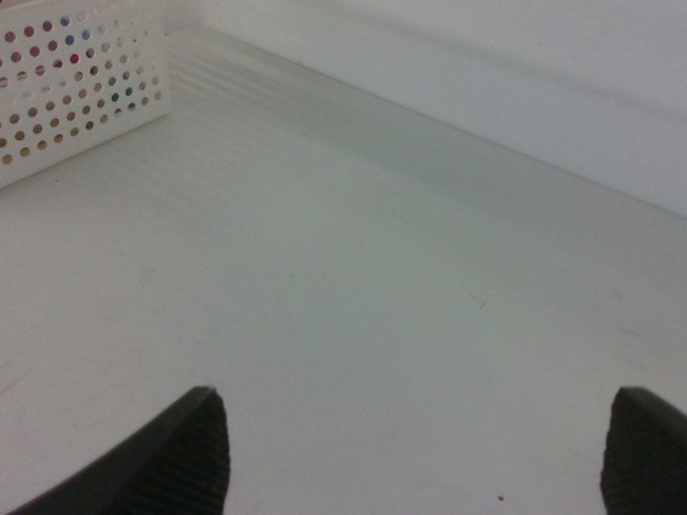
Operator: Which has the larger depth value, the point at (505,305) or the dustbin at (45,86)? Tell me briefly.
Robot: Probably the dustbin at (45,86).
Operator: For this image, is the point at (543,308) less than 110cm away from the camera? Answer yes or no.
Robot: Yes
Operator: What distance is there between the point at (45,289) and the point at (358,253)? Tell me briefly.
Robot: About 23.2cm.
Operator: Tell me how far into the scene the point at (358,253) sits, measured from the camera. Tell me briefly.
Robot: About 51.6cm from the camera.
Operator: Is the point at (235,462) at a shallower depth than the point at (390,221)? Answer yes or no.
Robot: Yes
Operator: What's the depth to the point at (45,289)? Answer in a sentence.
Robot: I'd say 49.0cm.
Operator: Need depth of the point at (573,216) from the camera. Tell me briefly.
Robot: About 55.2cm from the camera.
